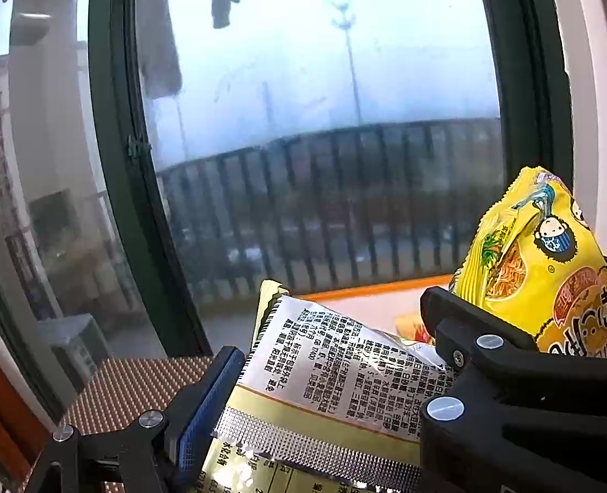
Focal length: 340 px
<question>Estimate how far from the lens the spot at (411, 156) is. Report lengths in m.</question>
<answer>0.579 metres.</answer>
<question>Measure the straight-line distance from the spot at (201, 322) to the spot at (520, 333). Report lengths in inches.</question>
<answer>29.9 inches.</answer>
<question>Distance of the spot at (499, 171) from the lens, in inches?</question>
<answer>22.2 inches.</answer>
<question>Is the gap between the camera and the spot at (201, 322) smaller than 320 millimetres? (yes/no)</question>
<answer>No.</answer>
